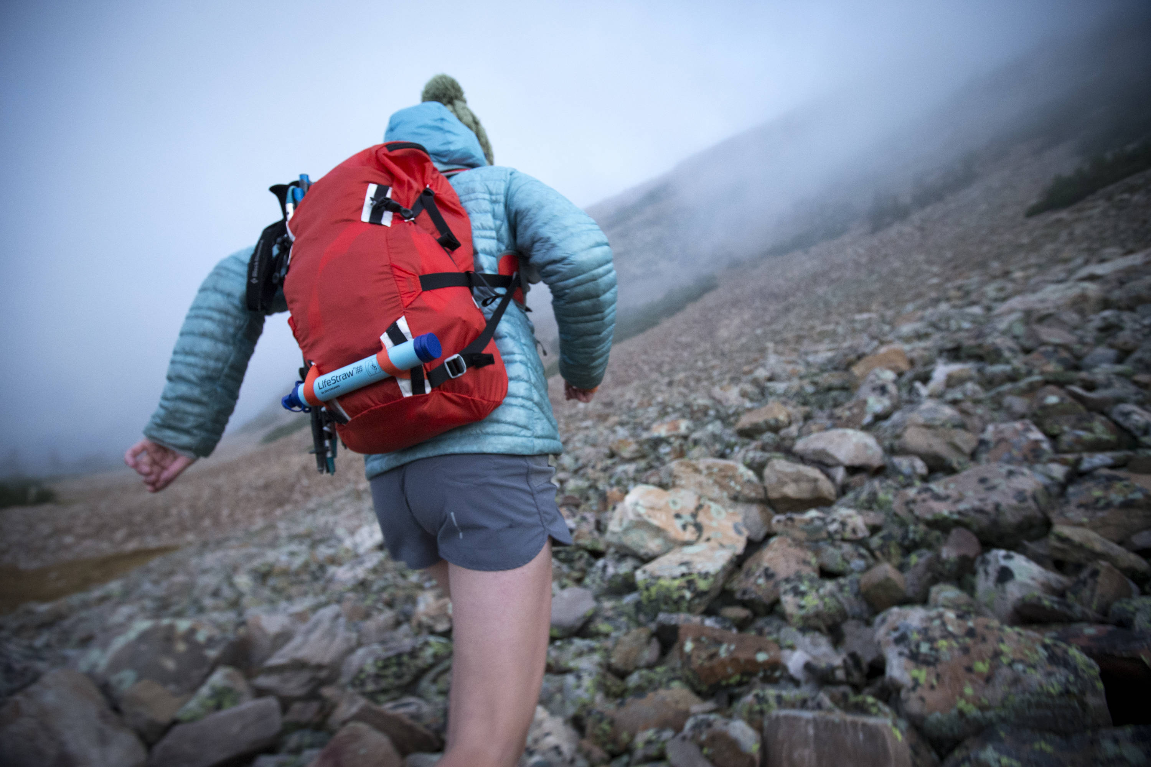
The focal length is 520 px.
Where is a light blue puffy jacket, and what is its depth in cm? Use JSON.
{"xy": [493, 236], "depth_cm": 93.5}
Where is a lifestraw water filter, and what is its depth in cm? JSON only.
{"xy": [361, 373], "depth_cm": 72.3}
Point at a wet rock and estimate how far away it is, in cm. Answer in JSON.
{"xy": [984, 676], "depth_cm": 92.0}
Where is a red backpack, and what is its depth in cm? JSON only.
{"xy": [389, 296], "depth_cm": 74.3}
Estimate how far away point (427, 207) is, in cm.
84.8
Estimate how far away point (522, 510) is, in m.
0.838
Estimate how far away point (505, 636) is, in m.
0.795
